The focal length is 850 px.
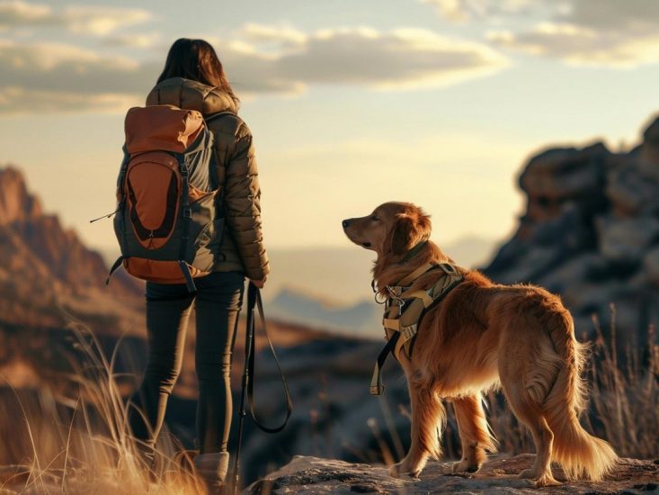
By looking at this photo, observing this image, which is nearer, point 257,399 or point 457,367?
point 457,367

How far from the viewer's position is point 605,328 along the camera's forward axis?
17.9 meters

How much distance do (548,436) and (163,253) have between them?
240 cm

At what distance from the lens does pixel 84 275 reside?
49.4 metres

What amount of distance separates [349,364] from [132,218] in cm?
2137

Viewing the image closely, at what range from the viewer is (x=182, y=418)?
27997 mm

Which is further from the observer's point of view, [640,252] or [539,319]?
[640,252]

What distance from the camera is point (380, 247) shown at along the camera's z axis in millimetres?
5526

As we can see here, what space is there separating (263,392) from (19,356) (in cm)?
1650

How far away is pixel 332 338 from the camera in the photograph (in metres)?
29.1

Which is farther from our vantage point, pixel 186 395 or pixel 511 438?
pixel 186 395

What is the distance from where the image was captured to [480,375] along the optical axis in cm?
490

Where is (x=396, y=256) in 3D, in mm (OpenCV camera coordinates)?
(431, 60, 5401)

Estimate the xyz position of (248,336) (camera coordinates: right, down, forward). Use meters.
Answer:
(-0.52, 0.57, 5.43)

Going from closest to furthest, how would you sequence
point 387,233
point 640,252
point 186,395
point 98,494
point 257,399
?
1. point 98,494
2. point 387,233
3. point 640,252
4. point 257,399
5. point 186,395

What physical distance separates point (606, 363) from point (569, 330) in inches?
133

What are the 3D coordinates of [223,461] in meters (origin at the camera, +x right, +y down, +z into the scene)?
(-0.65, 1.30, 5.15)

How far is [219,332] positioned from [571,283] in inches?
645

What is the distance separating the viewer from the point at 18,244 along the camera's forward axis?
49.1 m

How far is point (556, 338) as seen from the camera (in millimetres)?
4653

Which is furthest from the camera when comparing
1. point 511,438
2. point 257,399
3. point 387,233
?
point 257,399

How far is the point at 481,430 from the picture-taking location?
5255 mm

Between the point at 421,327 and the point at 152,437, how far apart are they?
1.75 m
